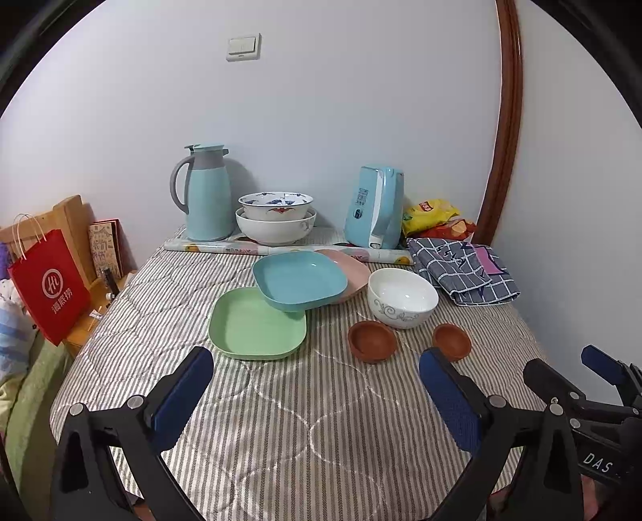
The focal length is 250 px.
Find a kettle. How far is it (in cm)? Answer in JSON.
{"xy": [374, 206], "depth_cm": 53.5}
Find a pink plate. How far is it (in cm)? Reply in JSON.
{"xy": [355, 268], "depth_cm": 50.0}
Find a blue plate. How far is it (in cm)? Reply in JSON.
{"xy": [299, 280], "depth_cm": 42.8}
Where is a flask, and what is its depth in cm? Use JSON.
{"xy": [205, 192], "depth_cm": 51.6}
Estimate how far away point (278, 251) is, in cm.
53.8
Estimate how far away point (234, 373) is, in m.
0.30
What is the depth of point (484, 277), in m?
0.50
